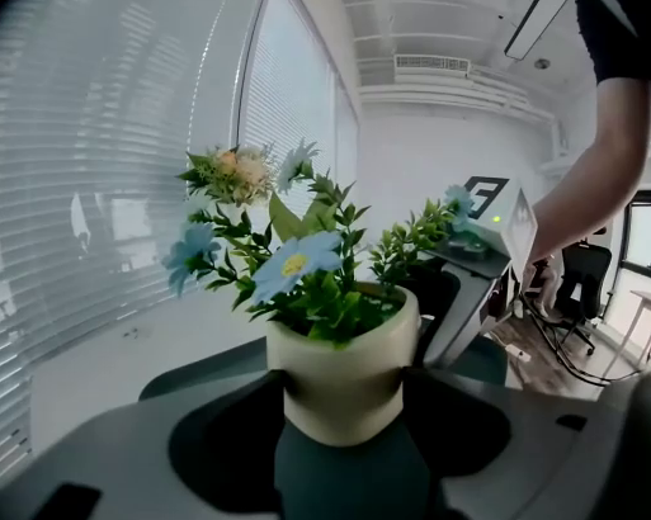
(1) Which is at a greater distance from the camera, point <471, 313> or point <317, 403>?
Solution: My answer is point <471, 313>.
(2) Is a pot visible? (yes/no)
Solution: Yes.
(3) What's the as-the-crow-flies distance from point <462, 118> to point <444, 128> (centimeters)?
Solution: I get 36.8cm.
